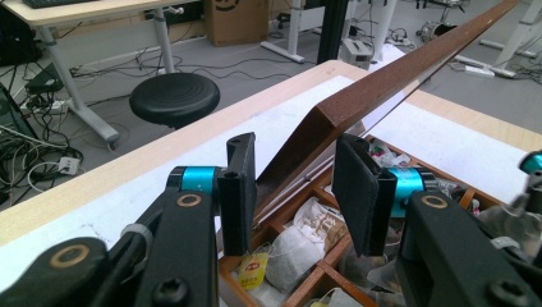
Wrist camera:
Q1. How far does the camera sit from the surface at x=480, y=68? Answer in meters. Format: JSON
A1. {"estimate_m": 2.38}

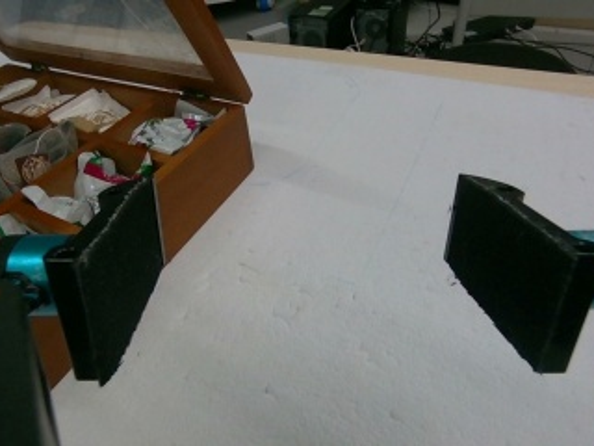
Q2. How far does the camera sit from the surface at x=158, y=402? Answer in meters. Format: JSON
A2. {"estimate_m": 0.17}

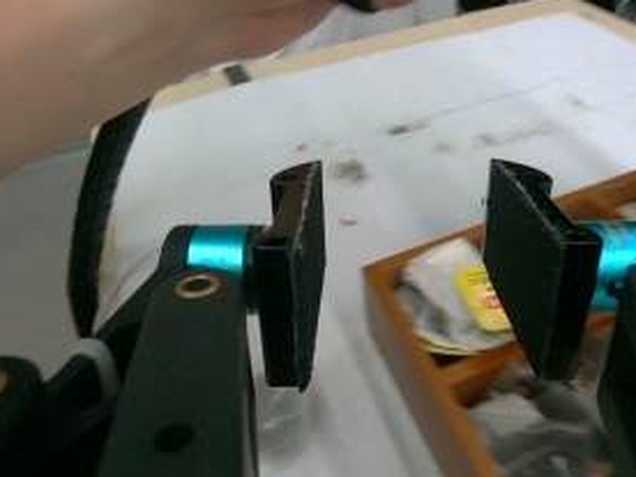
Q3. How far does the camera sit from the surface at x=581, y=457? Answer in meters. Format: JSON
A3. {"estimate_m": 0.17}

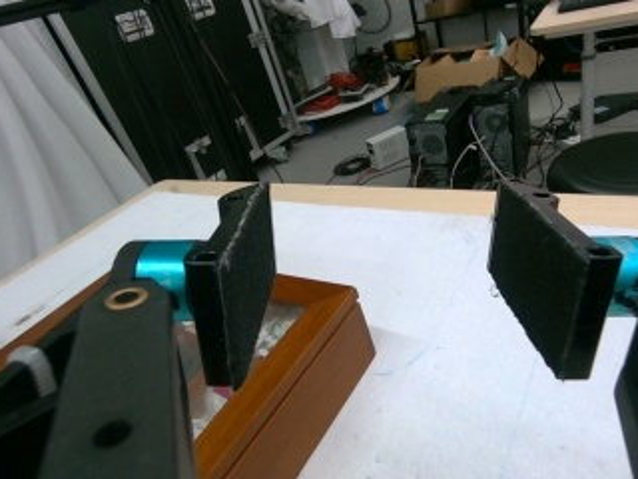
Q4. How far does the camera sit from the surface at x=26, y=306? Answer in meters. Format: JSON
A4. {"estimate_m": 0.55}

